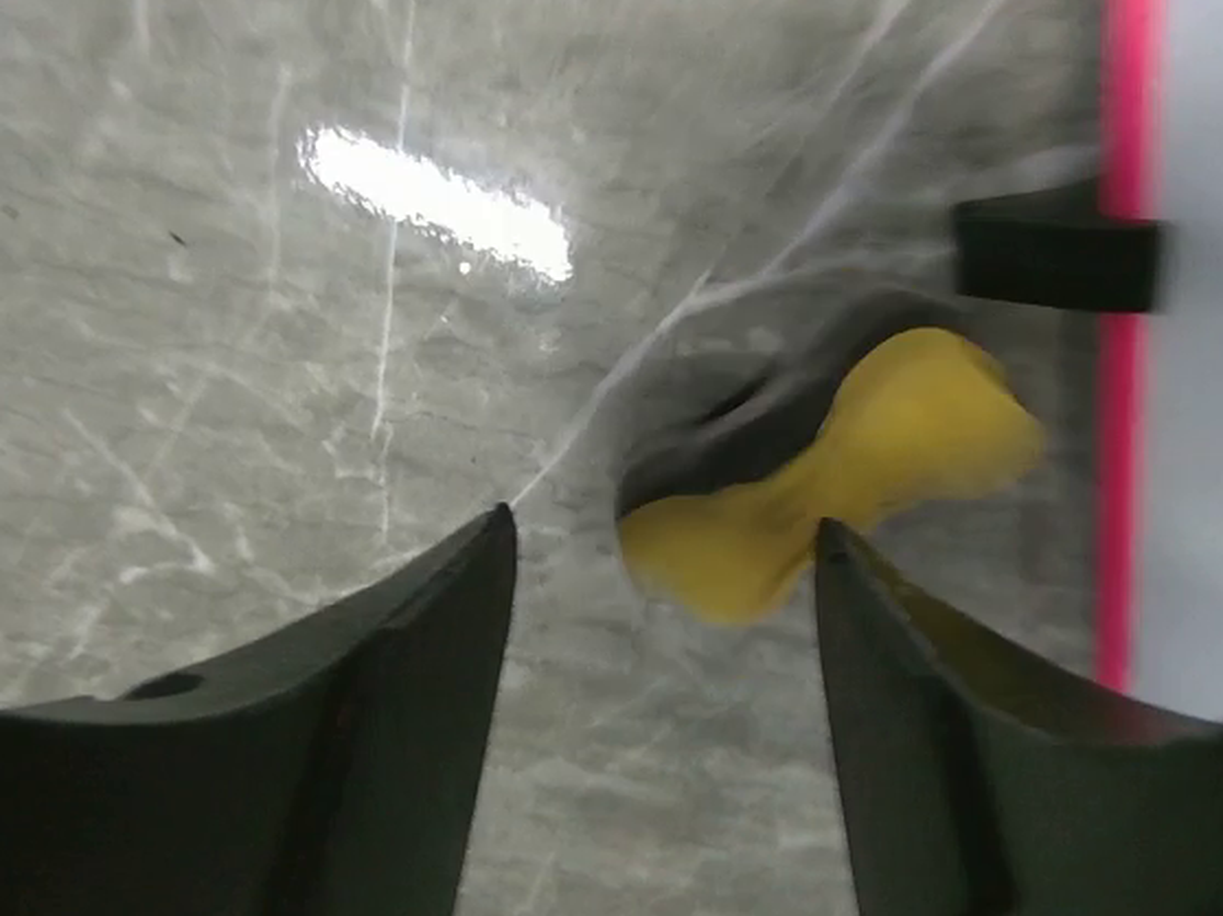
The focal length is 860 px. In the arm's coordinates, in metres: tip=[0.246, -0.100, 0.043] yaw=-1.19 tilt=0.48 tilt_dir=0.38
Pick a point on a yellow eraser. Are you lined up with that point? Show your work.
Yellow eraser: pixel (823, 478)
Where the gripper would land: (670, 463)
Offset right in the picture ≈ 0.028 m
Offset up in the picture ≈ 0.008 m
Picture right, in the arm's axes = (cos(yaw), sin(yaw)) = (cos(-1.19), sin(-1.19)) = (0.372, -0.928)
Picture up, in the arm's axes = (-sin(yaw), cos(yaw)) = (0.928, 0.372)
Move = offset right · picture right + offset up · picture up = 0.028 · (0.372, -0.928) + 0.008 · (0.928, 0.372) = (0.018, -0.023) m
Goal = tip + move = (0.246, -0.100) + (0.018, -0.023) = (0.264, -0.123) m
Distance to move = √(0.018² + (-0.023)²) = 0.029 m
Lined up (within 0.02 m)? 0.029 ≥ 0.02, so no
